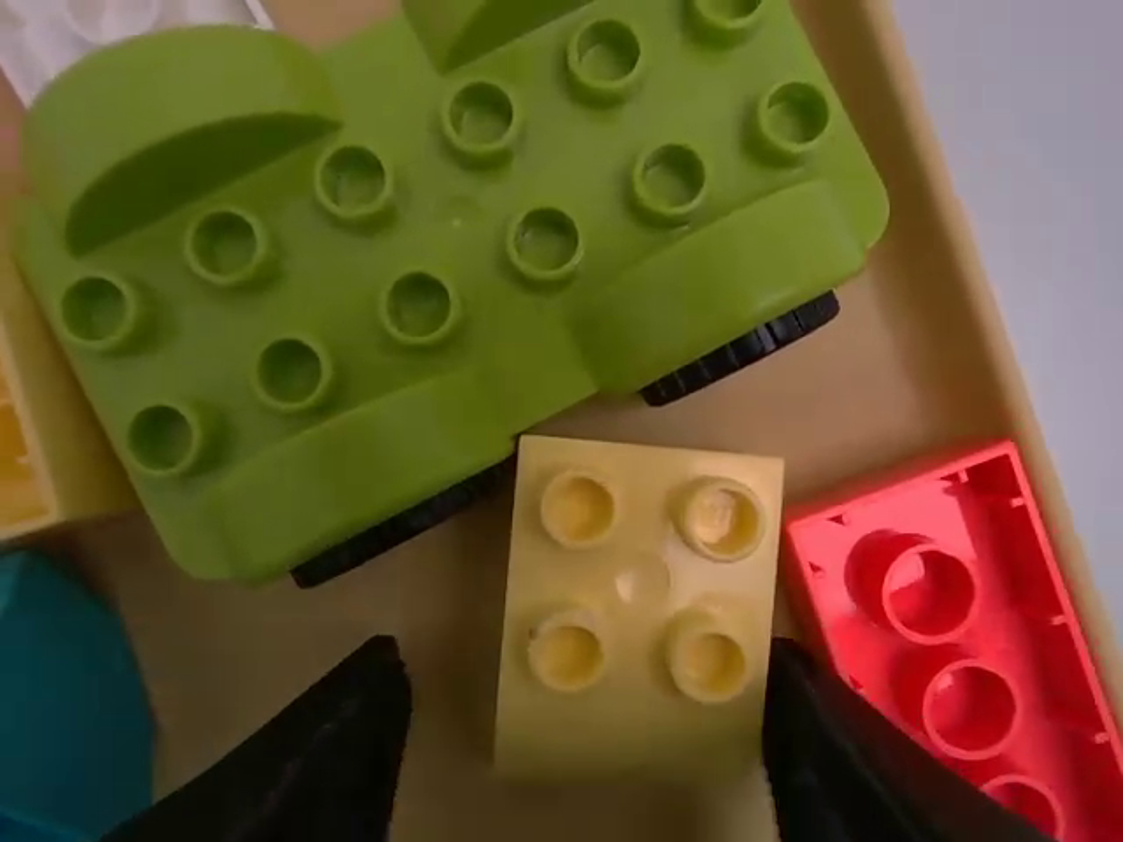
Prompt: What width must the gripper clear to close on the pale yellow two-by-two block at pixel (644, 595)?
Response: 3.2 centimeters

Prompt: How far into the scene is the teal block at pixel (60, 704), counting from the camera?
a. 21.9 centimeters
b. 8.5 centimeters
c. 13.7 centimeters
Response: b

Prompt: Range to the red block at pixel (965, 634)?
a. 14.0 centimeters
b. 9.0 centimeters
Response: b

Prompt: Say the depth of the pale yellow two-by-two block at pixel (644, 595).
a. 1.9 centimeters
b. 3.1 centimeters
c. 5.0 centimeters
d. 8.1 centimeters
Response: d

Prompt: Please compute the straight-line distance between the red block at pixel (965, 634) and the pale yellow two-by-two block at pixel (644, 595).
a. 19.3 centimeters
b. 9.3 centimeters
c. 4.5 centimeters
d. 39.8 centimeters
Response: c

